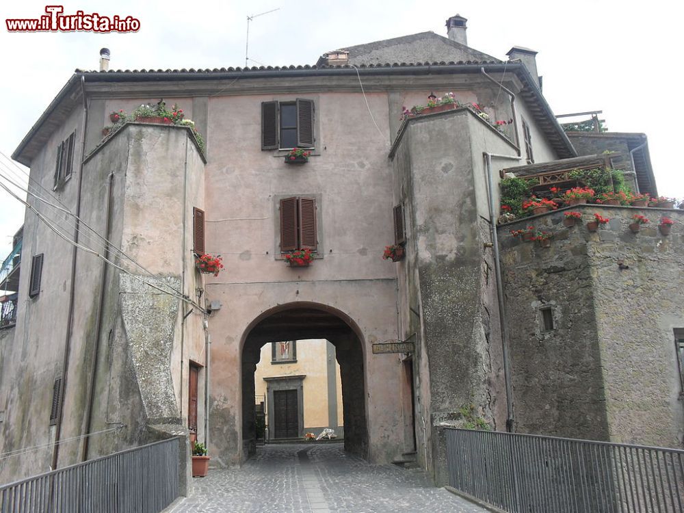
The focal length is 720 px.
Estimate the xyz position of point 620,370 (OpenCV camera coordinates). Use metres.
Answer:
(5.29, 2.16, 13.73)

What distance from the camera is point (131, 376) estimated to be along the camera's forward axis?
13.7 meters

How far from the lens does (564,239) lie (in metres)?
14.8

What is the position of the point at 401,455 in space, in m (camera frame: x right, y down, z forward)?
(1.36, 4.59, 16.64)

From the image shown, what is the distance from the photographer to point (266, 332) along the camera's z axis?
76.1ft

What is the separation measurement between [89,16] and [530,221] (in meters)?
9.72

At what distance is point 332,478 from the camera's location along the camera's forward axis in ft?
49.4

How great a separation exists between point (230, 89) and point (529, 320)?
9522 mm

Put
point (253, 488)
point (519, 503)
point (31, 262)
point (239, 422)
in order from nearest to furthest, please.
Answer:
point (519, 503), point (253, 488), point (239, 422), point (31, 262)

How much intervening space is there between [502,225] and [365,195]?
383 centimetres

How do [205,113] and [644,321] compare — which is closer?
[644,321]

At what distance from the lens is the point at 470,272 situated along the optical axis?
15141 millimetres

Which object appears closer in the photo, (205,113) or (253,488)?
(253,488)

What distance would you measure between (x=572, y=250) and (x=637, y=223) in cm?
145

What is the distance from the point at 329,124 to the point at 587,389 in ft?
30.1

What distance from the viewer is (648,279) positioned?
1445 cm

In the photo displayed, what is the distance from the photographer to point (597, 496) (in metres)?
7.43

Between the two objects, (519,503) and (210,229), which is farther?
(210,229)

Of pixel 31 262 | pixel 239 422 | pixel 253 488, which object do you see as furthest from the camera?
pixel 31 262

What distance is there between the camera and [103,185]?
16.5 m

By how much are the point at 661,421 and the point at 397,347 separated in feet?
17.8

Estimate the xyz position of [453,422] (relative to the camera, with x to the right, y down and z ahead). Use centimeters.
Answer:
(208, 310, 1351)

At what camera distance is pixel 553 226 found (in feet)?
49.4
